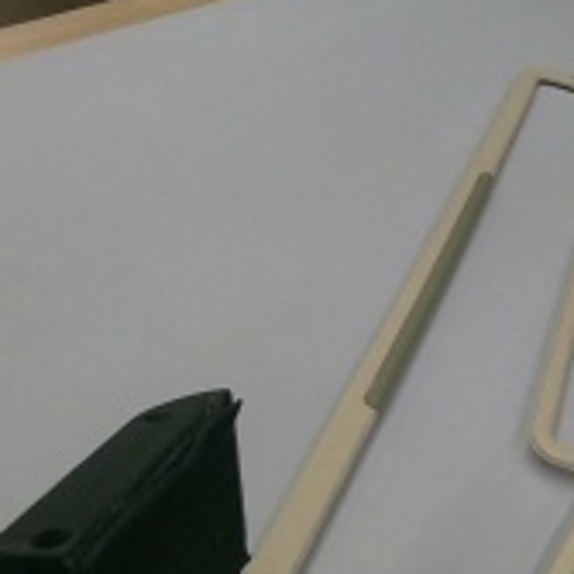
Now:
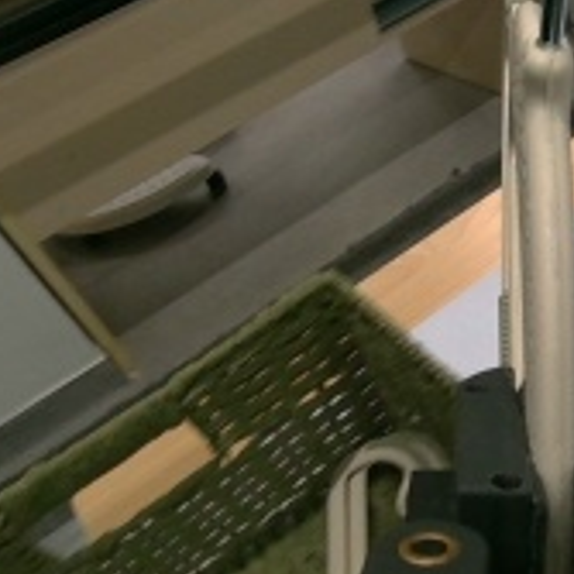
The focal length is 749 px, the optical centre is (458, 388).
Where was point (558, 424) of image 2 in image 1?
moved
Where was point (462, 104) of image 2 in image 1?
hidden
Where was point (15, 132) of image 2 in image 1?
out of view
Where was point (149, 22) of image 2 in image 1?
out of view
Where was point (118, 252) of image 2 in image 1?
out of view
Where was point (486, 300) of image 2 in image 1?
out of view
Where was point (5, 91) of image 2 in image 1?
out of view
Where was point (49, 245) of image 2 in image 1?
out of view
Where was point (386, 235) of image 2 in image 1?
out of view
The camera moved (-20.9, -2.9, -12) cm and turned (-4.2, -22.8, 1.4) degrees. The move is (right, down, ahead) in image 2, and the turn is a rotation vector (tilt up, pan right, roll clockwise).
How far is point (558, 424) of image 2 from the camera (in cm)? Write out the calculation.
In image 1: it moved, so can't triangulate
Estimated depth ≈ 8.6 cm
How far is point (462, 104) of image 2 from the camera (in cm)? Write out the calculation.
In image 1: hidden, so can't triangulate
Estimated depth ≈ 192.5 cm
